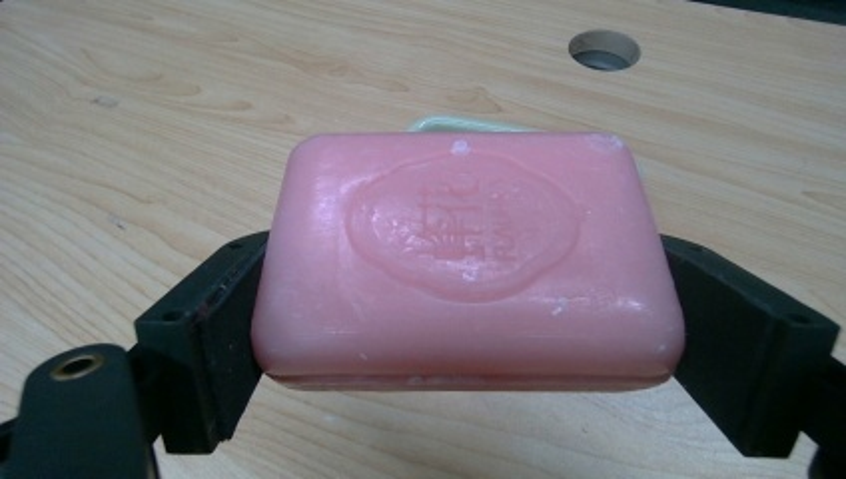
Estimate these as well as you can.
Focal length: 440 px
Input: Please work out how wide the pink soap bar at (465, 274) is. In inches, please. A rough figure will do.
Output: 2
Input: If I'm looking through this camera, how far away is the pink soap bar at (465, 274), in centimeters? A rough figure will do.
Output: 8
